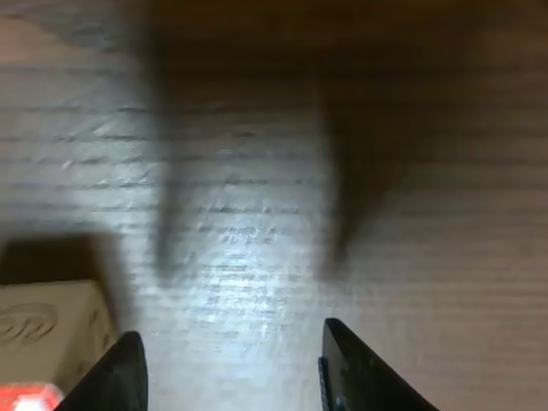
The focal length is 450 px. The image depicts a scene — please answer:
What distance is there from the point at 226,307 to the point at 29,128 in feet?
0.200

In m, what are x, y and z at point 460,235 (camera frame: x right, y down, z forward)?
(0.040, 0.007, 0.102)

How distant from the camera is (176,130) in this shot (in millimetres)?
87

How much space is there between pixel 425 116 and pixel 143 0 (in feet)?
0.183

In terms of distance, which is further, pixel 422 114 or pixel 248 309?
pixel 248 309

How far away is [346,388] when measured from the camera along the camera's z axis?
0.266ft

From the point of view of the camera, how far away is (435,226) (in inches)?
3.96

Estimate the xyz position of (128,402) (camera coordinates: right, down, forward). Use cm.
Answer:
(-2.7, 3.6, 8.0)

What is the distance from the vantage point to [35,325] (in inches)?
3.68

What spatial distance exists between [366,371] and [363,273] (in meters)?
0.035

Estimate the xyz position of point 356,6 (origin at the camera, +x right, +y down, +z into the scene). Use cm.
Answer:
(1.4, -3.4, 7.7)

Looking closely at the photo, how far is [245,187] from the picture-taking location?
9.4 cm

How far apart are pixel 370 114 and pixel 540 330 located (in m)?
0.073

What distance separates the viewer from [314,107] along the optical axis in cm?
8.6

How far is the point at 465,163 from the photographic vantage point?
9.4 centimetres

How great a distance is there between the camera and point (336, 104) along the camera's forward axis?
3.38 inches

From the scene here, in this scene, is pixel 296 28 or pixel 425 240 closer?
pixel 296 28

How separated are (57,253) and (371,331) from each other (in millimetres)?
79

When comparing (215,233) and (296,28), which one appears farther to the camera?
(215,233)

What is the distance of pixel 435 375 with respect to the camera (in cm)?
12.5
